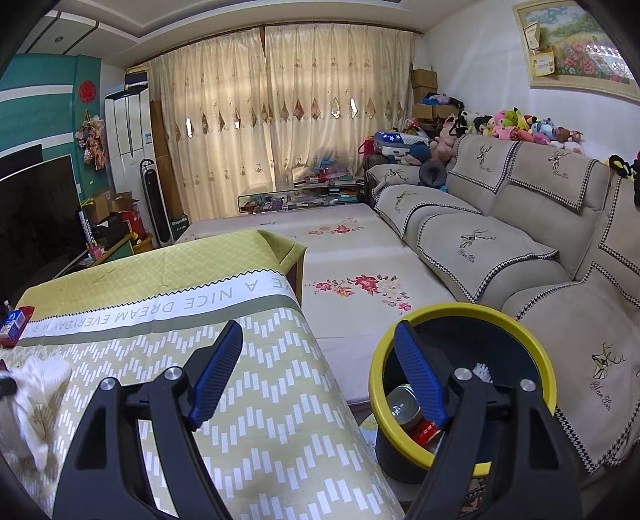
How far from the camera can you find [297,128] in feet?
7.900

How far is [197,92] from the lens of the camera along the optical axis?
1985 mm

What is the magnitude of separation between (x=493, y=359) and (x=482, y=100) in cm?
223.1

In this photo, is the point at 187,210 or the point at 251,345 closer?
the point at 251,345

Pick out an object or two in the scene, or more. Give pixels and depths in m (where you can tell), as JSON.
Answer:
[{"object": "yellow-rimmed trash bin", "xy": [532, 348]}, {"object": "can", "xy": [402, 404], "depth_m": 0.263}]

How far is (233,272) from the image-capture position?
31.1 cm

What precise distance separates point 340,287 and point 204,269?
92.2cm

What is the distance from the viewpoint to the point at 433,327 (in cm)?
29.7

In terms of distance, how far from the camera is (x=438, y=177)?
1771 millimetres

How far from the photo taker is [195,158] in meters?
2.339

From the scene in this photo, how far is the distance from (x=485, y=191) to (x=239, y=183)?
241.4cm

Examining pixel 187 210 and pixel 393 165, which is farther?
pixel 187 210

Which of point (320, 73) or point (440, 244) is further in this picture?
point (320, 73)

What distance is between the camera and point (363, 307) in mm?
1048

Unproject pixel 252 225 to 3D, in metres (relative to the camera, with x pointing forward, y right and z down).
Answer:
(2.114, -0.580, -0.326)

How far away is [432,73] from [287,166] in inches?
80.41

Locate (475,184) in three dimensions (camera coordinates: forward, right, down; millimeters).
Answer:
(1434, 1129, -555)

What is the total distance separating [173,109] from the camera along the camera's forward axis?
2.011 m
